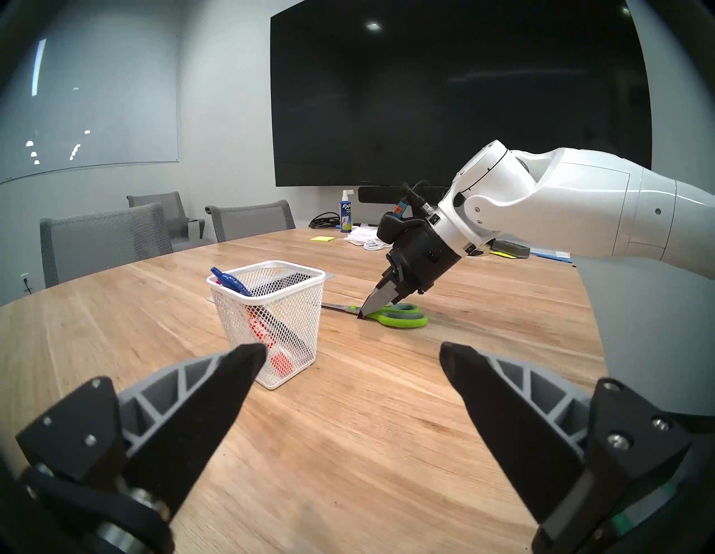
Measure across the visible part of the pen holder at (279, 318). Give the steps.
True size ~ 13.6 cm
Edges: (261, 263), (298, 372)
Size in pixels = sqrt((298 - 261)**2 + (372 - 263)**2) = 115 px
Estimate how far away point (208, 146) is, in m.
1.94
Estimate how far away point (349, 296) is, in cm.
51.4
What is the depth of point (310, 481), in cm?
18.1
